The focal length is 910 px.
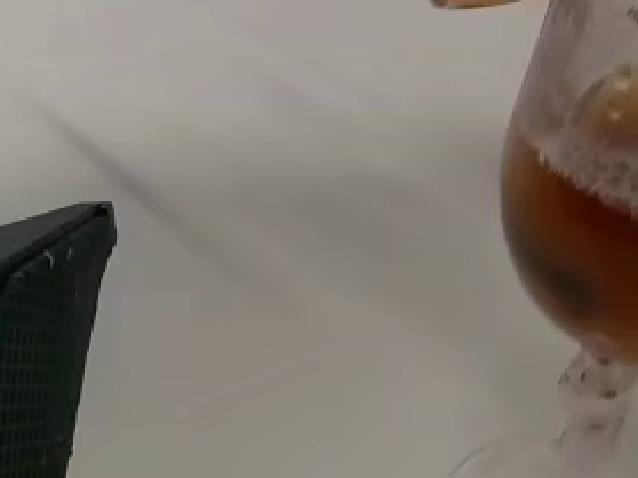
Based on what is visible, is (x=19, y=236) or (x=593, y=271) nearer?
(x=19, y=236)

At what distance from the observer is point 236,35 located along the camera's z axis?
479mm

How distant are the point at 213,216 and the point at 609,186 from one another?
215mm

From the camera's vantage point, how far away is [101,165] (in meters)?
0.382

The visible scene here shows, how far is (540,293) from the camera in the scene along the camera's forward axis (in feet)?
0.643

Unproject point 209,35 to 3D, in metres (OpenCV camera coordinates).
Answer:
(-0.059, -0.110, 0.478)

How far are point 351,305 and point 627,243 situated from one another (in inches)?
6.35

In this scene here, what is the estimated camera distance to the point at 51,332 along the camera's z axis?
0.083 meters

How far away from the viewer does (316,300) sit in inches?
12.76

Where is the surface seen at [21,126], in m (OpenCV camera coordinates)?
(-0.133, -0.050, 0.401)

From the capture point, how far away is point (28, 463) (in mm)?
78

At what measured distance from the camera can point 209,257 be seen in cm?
34.1

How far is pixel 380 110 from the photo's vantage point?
425mm

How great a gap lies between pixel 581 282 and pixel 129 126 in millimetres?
271

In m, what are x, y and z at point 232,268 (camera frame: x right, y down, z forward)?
(-0.032, 0.010, 0.337)

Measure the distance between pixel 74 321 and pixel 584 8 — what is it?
0.119 meters

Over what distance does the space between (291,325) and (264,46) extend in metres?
0.205

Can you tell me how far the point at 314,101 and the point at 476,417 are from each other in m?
0.195

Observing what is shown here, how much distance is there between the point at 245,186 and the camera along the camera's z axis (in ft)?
1.236
